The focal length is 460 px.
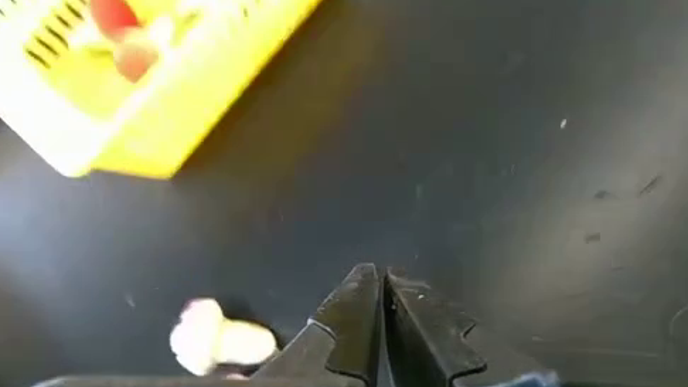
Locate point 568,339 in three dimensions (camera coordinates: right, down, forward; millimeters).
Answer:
(77, 50, 156)

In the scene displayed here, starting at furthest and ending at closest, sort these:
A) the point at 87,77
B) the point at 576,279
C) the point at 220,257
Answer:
1. the point at 87,77
2. the point at 220,257
3. the point at 576,279

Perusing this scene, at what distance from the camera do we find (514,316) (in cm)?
16.1

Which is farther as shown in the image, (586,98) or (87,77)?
(87,77)

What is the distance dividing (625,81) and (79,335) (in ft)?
0.786

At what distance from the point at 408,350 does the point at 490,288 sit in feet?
0.314

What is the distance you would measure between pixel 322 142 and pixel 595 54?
11.4cm

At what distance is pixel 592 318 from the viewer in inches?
6.17

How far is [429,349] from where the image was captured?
6.7 centimetres

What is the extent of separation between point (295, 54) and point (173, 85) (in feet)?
0.198

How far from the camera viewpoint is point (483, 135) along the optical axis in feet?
0.593

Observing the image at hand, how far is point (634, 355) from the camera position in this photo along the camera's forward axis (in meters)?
0.151

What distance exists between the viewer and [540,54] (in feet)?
0.611

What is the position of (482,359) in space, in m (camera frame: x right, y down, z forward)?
(0.019, 0.023, 0.062)

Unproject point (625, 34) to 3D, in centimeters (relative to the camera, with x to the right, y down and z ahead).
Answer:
(11.2, -6.3, 18.3)

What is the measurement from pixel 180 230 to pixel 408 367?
0.449 ft

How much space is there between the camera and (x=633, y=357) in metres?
0.151

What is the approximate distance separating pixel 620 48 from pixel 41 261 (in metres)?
0.256

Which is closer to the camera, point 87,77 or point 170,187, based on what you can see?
point 170,187

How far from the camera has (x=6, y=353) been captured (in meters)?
0.187

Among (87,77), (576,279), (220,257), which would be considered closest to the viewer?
(576,279)

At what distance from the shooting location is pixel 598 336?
0.508 feet
